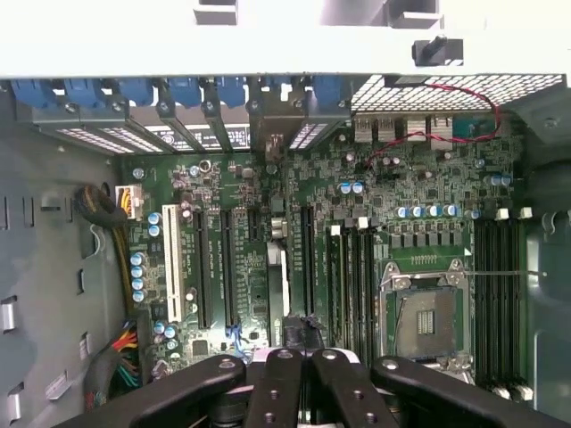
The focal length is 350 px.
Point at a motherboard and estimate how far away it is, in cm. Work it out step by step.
Location: (330, 235)
Endpoints: (131, 257), (473, 239)
Size in pixels = sqrt((473 - 131)^2 + (257 - 239)^2) = 342 px
Real size ≈ 27.0 cm
Depth = focal length * real size / size in pixels = 350 * 27.0 / 342 = 27.6 cm
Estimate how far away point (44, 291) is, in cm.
17.1
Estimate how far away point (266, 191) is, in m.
0.27
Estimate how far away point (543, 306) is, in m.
0.28
